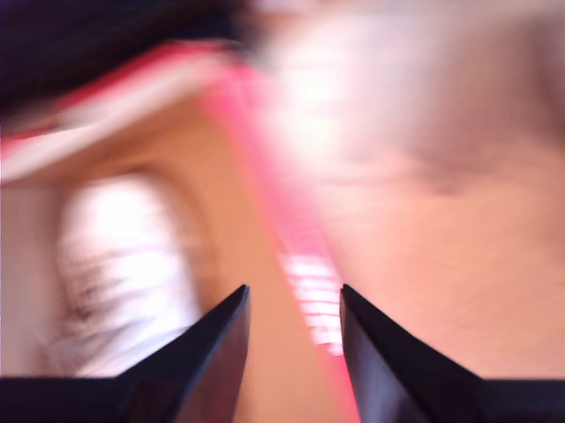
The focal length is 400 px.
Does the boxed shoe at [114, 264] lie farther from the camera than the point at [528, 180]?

Yes

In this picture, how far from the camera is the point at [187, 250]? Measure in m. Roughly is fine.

Depth: 0.35 m.

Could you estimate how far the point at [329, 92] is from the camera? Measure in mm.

The point at [329, 92] sits about 333 mm away.

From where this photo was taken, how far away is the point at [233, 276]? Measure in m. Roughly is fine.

It's roughly 0.34 m from the lens.

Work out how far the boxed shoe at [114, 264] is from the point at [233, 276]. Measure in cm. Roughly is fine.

Roughly 11 cm.

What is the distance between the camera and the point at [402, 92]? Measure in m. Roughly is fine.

It's about 0.32 m away.

